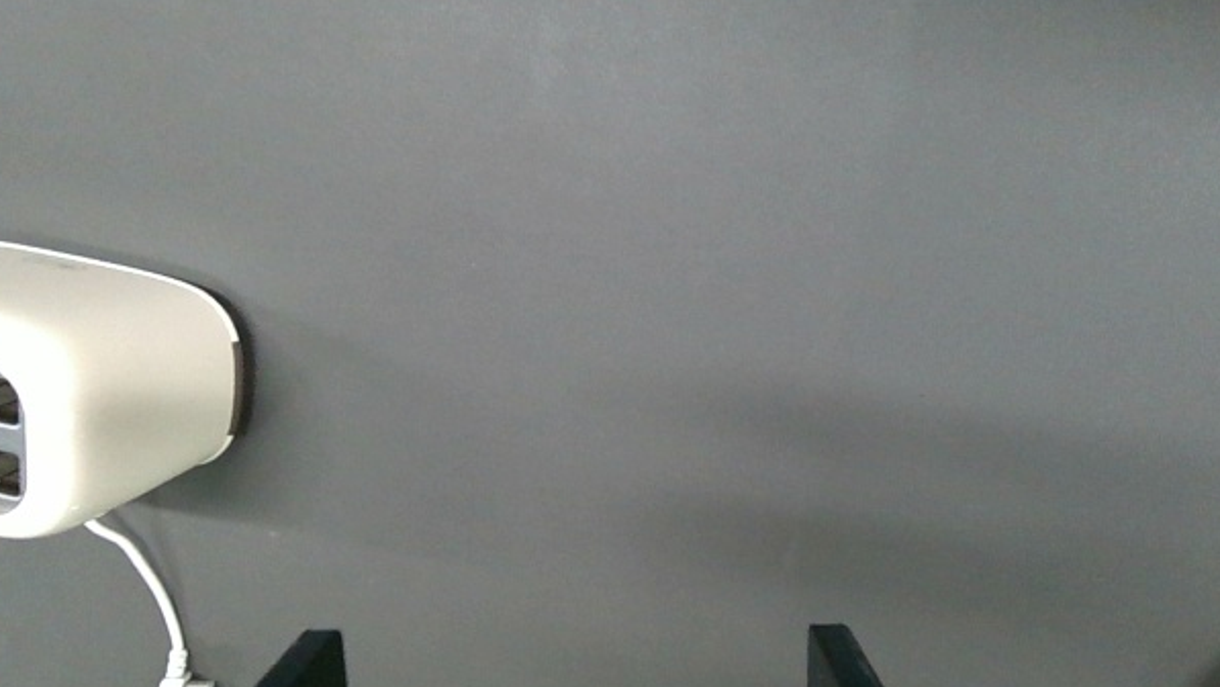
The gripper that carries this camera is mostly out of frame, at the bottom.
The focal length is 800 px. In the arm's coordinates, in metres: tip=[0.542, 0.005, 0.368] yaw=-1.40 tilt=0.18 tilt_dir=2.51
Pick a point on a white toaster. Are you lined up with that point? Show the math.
White toaster: pixel (95, 416)
Where the gripper would land: (685, 354)
Error right in the picture ~ -0.314 m
Error up in the picture ~ -0.010 m
Picture right, in the arm's axes = (cos(yaw), sin(yaw)) = (cos(-1.40), sin(-1.40)) = (0.170, -0.985)
Picture up, in the arm's axes = (-sin(yaw), cos(yaw)) = (0.985, 0.170)
Move = error right * picture right + error up * picture up = -0.314 * (0.170, -0.985) + (-0.010) * (0.985, 0.170) = (-0.063, 0.308) m
Target = tip + move = (0.542, 0.005) + (-0.063, 0.308) = (0.479, 0.313) m
Distance to move = sqrt((-0.063)**2 + 0.308**2) = 0.314 m
Lined up (within 0.02 m)? 0.314 >= 0.02, so no
